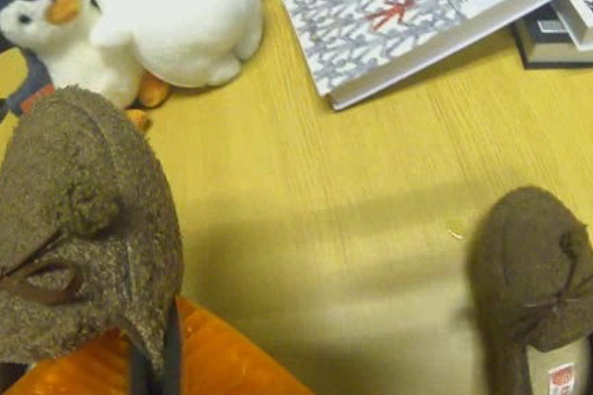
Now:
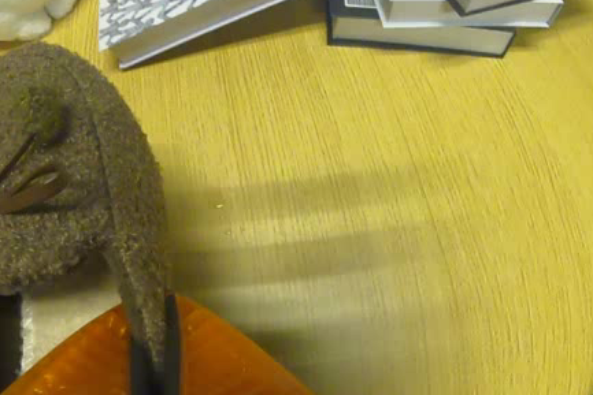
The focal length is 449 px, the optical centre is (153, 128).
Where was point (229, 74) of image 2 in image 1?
[450, 107]
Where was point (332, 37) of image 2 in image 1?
[527, 61]
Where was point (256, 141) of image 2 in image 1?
[489, 173]
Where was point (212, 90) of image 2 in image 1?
[439, 125]
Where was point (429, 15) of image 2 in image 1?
out of view
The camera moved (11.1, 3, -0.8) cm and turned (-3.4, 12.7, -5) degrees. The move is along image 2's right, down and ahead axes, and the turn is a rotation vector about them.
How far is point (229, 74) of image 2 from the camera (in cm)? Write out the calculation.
In image 1: (450, 107)
Lens distortion: too large to triangulate
Estimated depth ≈ 37.1 cm
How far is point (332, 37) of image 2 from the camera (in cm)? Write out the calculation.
In image 1: (527, 61)
Lens distortion: too large to triangulate
Estimated depth ≈ 34.8 cm
